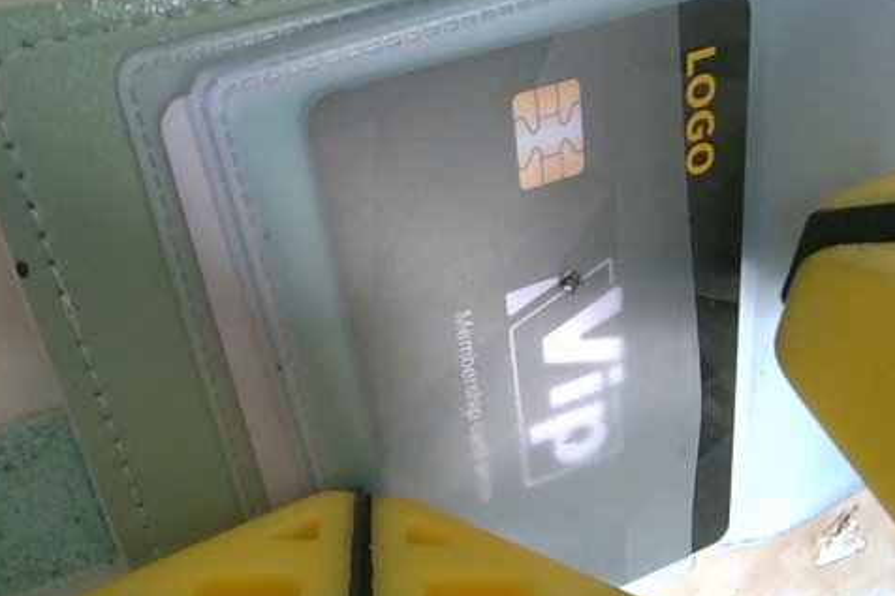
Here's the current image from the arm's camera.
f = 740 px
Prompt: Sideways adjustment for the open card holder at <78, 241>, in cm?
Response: left: 3

